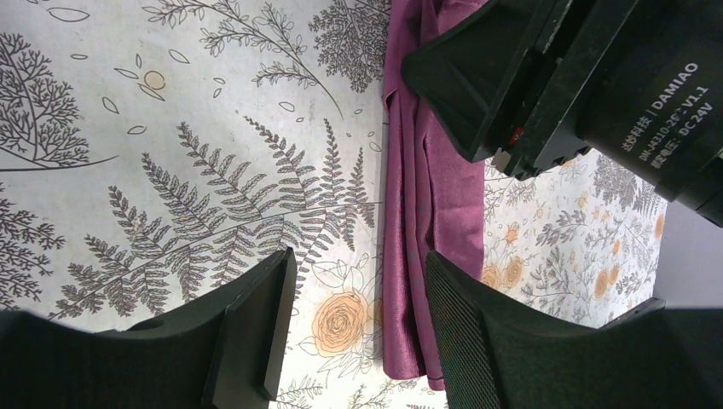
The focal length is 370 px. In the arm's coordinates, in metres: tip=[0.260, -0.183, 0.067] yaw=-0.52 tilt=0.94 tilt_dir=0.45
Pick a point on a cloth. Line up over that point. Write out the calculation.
Cloth: pixel (432, 210)
Going straight down, the gripper lands at: (292, 231)
Offset right in the picture ≈ 0.087 m
Offset up in the picture ≈ 0.005 m
Picture right, in the arm's axes = (cos(yaw), sin(yaw)) = (cos(-0.52), sin(-0.52)) = (0.868, -0.497)
Picture up, in the arm's axes = (-sin(yaw), cos(yaw)) = (0.497, 0.868)
Move = offset right × picture right + offset up × picture up = 0.087 × (0.868, -0.497) + 0.005 × (0.497, 0.868) = (0.078, -0.039) m
New position = tip + move = (0.260, -0.183) + (0.078, -0.039) = (0.338, -0.222) m
Length of the move = √(0.078² + (-0.039)²) = 0.087 m
Already lined up (within 0.02 m)? 0.087 ≥ 0.02, so no
